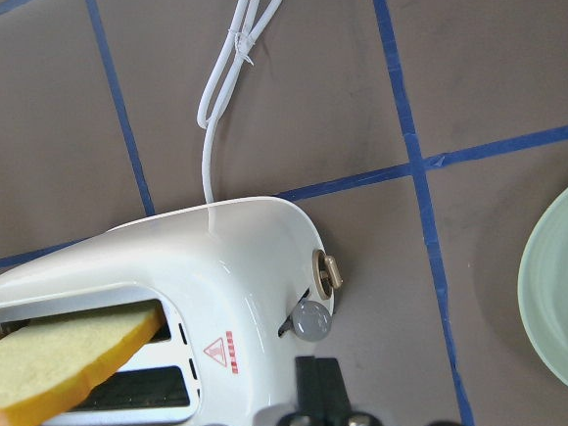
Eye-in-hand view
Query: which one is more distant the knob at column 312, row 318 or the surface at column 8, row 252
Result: The surface at column 8, row 252
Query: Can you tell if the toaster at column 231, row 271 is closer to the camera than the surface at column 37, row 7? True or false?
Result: True
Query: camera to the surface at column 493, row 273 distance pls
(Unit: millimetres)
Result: Approx. 356 millimetres
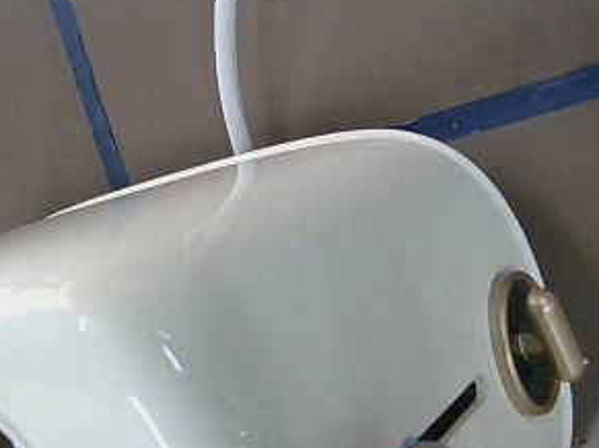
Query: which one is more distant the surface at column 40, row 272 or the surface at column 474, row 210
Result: The surface at column 474, row 210
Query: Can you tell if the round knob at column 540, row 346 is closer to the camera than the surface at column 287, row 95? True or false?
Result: True
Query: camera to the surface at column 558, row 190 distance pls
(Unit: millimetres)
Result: Approx. 286 millimetres
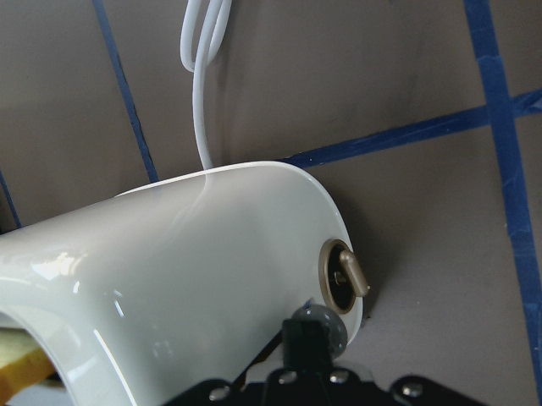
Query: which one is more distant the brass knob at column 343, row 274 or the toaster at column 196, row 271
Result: The brass knob
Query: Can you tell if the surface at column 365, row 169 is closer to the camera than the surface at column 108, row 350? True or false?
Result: False
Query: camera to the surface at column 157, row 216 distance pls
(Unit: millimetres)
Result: Approx. 159 millimetres
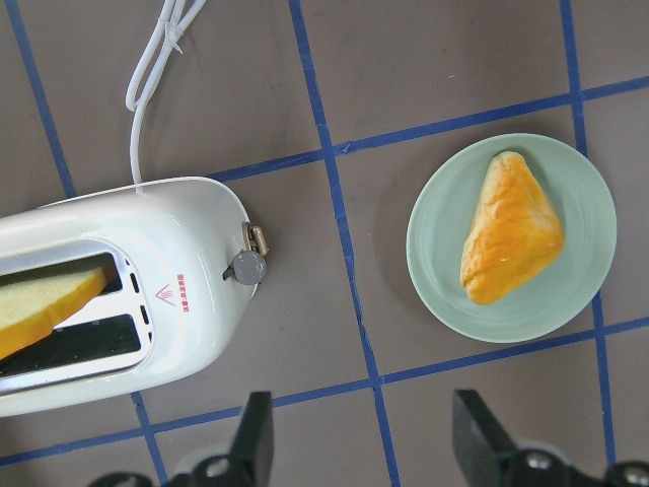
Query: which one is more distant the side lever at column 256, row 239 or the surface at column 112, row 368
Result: The side lever at column 256, row 239
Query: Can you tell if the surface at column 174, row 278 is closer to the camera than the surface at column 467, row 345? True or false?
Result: True
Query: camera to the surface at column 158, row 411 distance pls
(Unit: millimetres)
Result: Approx. 493 millimetres
